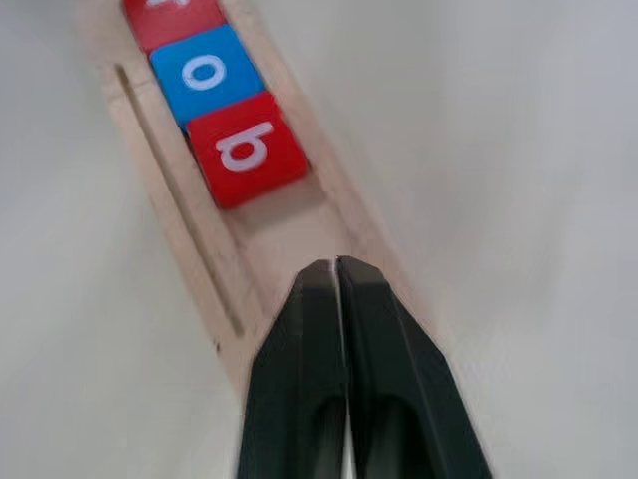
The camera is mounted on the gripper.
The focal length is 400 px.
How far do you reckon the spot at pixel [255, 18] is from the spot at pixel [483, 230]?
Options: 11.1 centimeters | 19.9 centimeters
11.1 centimeters

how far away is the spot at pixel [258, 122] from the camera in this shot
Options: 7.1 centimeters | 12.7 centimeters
12.7 centimeters

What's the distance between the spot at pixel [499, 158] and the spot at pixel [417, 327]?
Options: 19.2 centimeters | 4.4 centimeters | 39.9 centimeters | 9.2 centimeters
9.2 centimeters

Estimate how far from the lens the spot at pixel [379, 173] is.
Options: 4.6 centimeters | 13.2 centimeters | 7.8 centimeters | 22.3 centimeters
13.2 centimeters

